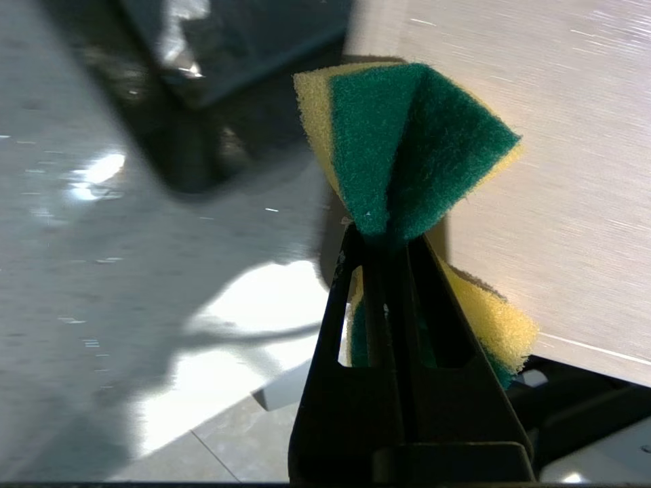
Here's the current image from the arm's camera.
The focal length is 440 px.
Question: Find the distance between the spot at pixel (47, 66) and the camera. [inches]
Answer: 6.3

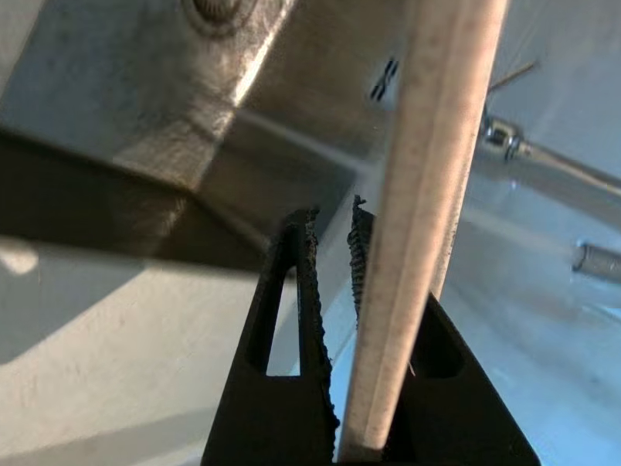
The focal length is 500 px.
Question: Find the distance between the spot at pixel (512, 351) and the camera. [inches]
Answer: 23.1

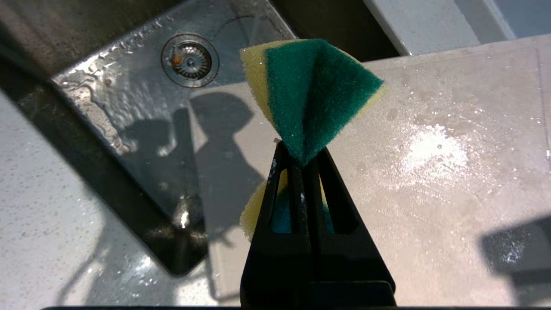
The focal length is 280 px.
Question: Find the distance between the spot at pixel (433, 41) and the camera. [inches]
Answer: 21.1

